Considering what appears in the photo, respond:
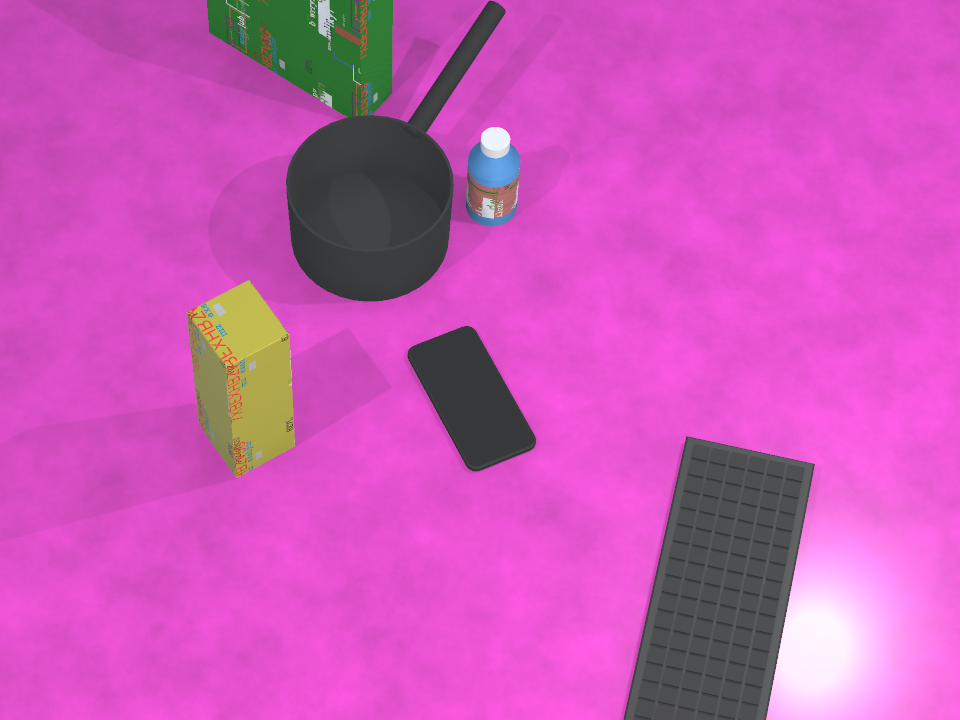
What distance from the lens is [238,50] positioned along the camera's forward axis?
2.90 m

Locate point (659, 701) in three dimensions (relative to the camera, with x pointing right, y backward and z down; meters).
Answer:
(0.168, -2.495, 0.320)

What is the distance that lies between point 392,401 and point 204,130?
0.39 m

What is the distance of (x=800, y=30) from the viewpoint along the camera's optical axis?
2.94 m

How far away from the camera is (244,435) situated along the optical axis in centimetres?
256.6

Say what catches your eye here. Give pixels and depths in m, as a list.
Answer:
- phone (471,398): 2.672 m
- box (242,378): 2.480 m

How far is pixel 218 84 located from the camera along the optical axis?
9.446ft

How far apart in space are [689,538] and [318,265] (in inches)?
18.60

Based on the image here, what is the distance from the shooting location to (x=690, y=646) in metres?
2.53

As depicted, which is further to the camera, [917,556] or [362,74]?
[362,74]

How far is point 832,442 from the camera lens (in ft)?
8.76

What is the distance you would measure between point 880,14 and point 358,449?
0.80m

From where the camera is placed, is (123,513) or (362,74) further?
(362,74)

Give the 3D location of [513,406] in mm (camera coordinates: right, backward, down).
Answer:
(34, -2669, 47)

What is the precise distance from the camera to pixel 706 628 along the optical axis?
2.54 m

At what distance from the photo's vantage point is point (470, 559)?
258.6cm

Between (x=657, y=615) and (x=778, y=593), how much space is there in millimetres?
120
